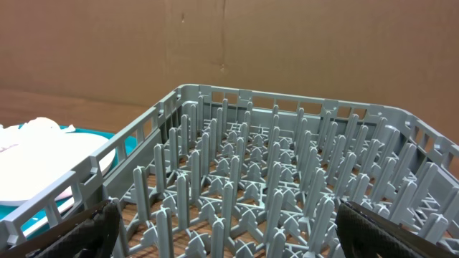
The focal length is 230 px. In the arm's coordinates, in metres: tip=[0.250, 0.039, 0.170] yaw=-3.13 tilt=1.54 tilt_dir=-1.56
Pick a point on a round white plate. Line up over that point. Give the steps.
Round white plate: pixel (37, 160)
Where the gripper would land: below the image
Gap right in the image ~ -0.311 m
Gap up in the image ~ 0.249 m
Image right, in the arm's axes = (cos(yaw), sin(yaw)) = (cos(-3.13), sin(-3.13)) = (-1.000, -0.012)
Image up, in the arm's axes = (-sin(yaw), cos(yaw)) = (0.012, -1.000)
Move = gap right * image right + gap up * image up = -0.311 * (-1.000, -0.012) + 0.249 * (0.012, -1.000) = (0.314, -0.245) m
New position = tip + move = (0.250, 0.039) + (0.314, -0.245) = (0.564, -0.206) m
Length of the move = sqrt(0.314**2 + (-0.245)**2) = 0.398 m
Lined up already (within 0.02 m)? 0.398 >= 0.02, so no
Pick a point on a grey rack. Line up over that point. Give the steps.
Grey rack: pixel (252, 162)
Where the gripper would land: below the image
Gap right in the image ~ 0.053 m
Gap up in the image ~ 0.279 m
Image right, in the arm's axes = (cos(yaw), sin(yaw)) = (cos(-3.13), sin(-3.13)) = (-1.000, -0.012)
Image up, in the arm's axes = (-sin(yaw), cos(yaw)) = (0.012, -1.000)
Move = gap right * image right + gap up * image up = 0.053 * (-1.000, -0.012) + 0.279 * (0.012, -1.000) = (-0.050, -0.280) m
New position = tip + move = (0.250, 0.039) + (-0.050, -0.280) = (0.200, -0.241) m
Length of the move = sqrt((-0.050)**2 + (-0.280)**2) = 0.284 m
Lined up already (within 0.02 m)? 0.284 >= 0.02, so no
